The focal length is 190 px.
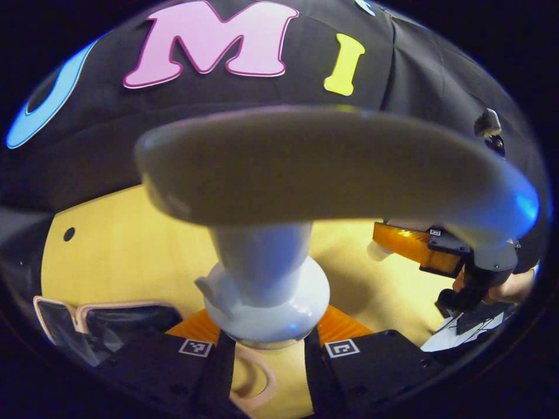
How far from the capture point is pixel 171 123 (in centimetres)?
33.9

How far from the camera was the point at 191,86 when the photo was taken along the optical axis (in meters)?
0.285

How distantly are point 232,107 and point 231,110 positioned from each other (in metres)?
0.011

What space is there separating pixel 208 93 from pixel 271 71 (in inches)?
6.25

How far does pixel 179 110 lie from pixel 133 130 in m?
0.122

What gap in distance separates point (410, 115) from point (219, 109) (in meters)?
0.699

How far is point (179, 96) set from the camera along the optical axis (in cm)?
29.4

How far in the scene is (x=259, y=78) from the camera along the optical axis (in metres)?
0.335

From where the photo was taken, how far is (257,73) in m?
0.320

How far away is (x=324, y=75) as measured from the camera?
0.378 meters

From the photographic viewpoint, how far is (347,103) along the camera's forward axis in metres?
0.487

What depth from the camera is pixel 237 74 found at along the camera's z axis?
1.004 feet

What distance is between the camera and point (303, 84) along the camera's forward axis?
15.34 inches

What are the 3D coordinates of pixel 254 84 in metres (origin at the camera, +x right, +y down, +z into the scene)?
(-0.055, -0.334, 0.344)

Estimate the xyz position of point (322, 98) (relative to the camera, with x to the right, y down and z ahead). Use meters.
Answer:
(0.126, -0.366, 0.448)

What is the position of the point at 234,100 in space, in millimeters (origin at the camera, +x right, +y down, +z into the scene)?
(-104, -290, 365)
